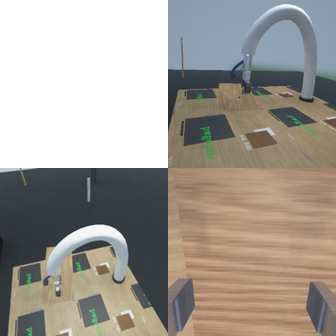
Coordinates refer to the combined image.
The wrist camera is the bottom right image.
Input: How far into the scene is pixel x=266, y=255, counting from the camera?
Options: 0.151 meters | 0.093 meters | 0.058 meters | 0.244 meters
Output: 0.151 meters
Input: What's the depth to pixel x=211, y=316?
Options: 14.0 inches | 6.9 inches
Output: 6.9 inches
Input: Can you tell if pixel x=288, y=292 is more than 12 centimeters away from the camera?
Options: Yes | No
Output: Yes
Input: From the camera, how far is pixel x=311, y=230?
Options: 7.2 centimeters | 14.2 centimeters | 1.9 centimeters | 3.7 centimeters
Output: 14.2 centimeters
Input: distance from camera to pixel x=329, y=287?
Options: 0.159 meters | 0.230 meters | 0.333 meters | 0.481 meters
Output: 0.159 meters
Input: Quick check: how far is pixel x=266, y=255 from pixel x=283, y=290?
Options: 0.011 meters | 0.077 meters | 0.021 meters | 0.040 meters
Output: 0.040 meters
